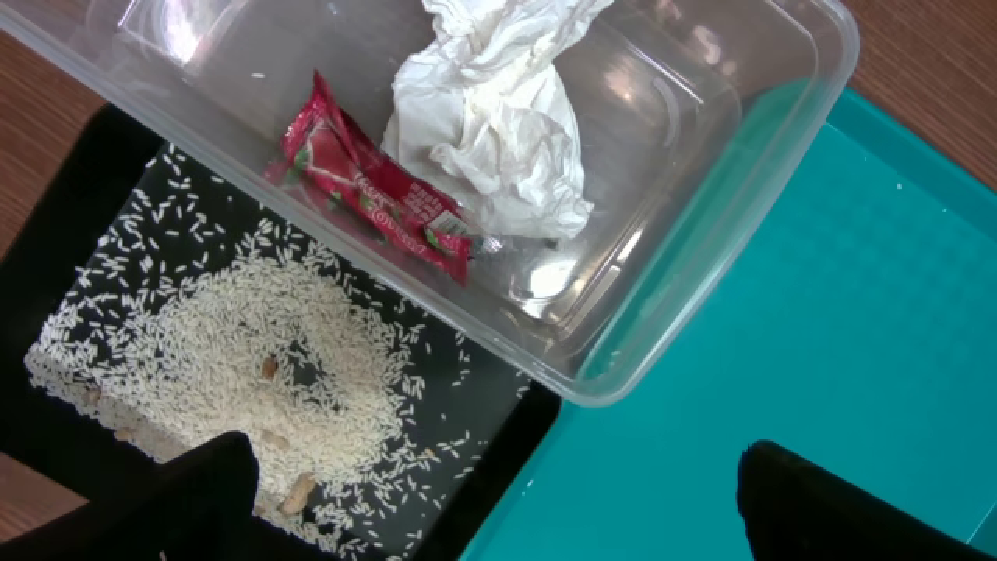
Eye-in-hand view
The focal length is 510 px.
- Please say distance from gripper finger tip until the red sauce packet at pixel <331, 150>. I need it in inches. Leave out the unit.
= 8.0
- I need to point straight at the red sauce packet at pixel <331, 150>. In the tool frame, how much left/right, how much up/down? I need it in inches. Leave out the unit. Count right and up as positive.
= -3.3, 0.8
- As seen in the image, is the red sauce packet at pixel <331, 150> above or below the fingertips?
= above
